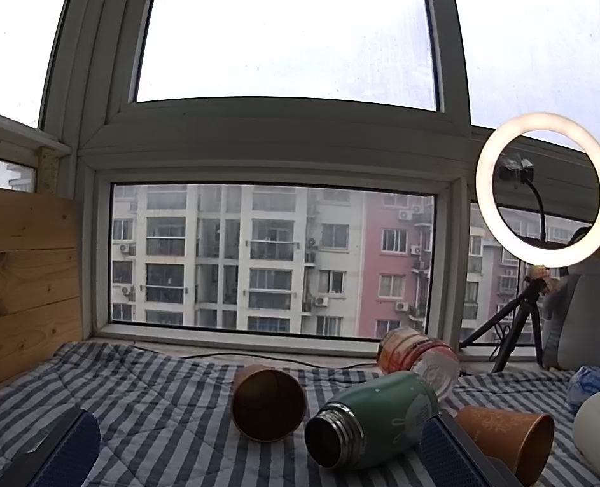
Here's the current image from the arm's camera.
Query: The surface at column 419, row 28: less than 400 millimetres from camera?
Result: Nope.
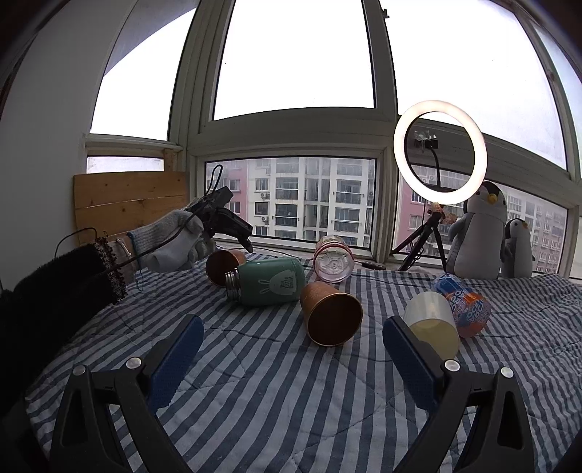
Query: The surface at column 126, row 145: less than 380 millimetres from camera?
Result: Nope.
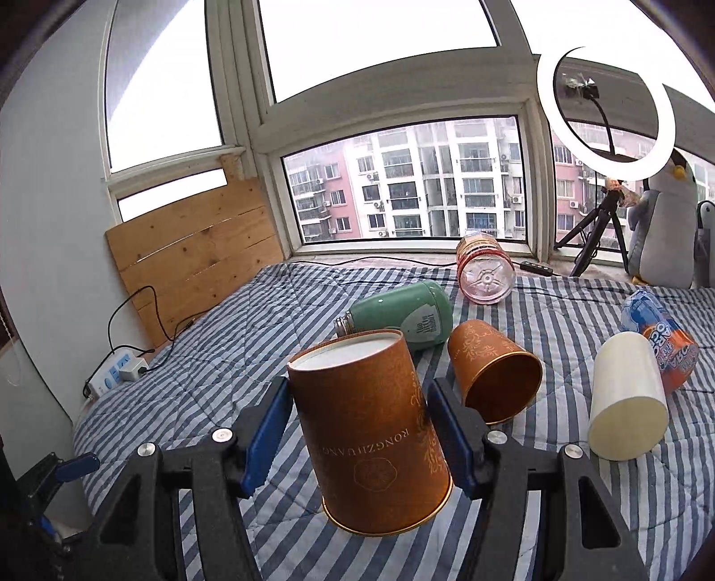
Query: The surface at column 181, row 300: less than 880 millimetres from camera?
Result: Yep.
